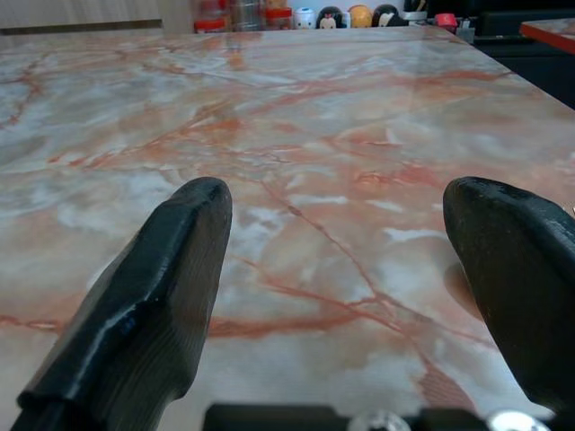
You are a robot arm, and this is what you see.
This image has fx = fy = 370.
depth reading for point (474, 381)	125 mm
estimated depth of point (359, 203)	228 mm
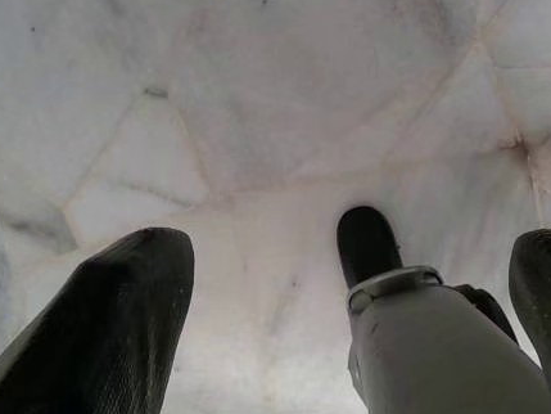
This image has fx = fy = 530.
depth reading for point (365, 107)	655 mm
estimated depth of point (94, 310)	69 mm
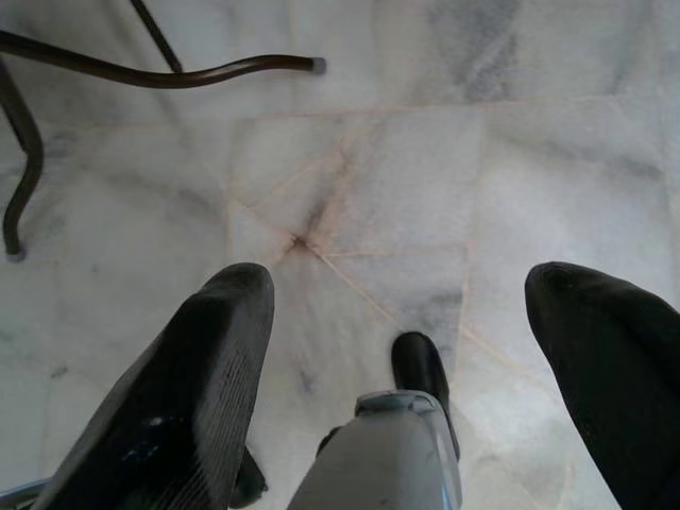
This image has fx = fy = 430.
depth reading for point (270, 302)	95 mm
estimated depth of point (539, 236)	631 mm
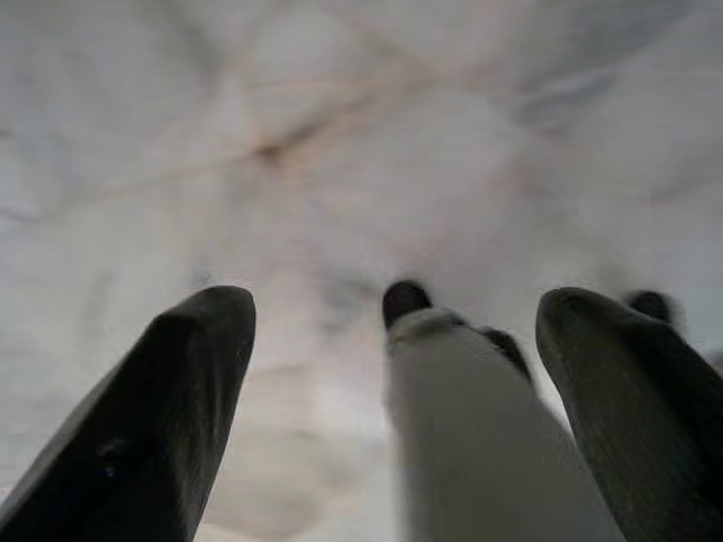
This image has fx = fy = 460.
depth reading for point (11, 361)	811 mm
estimated depth of point (251, 153)	711 mm
